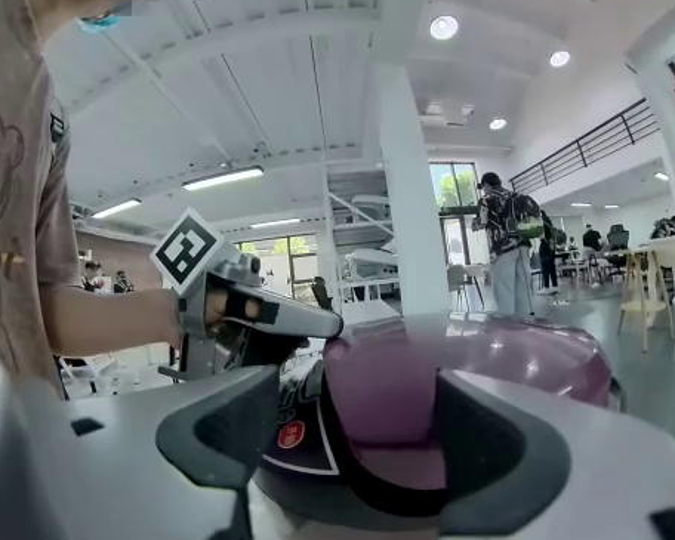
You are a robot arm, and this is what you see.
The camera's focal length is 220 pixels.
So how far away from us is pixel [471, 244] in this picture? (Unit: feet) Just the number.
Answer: 21.5
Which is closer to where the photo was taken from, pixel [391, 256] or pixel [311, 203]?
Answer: pixel [391, 256]
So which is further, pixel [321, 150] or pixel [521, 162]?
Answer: pixel [521, 162]
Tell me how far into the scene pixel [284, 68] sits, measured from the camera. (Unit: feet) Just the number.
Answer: 5.1
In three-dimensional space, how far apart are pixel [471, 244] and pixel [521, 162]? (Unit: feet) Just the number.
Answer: 11.2
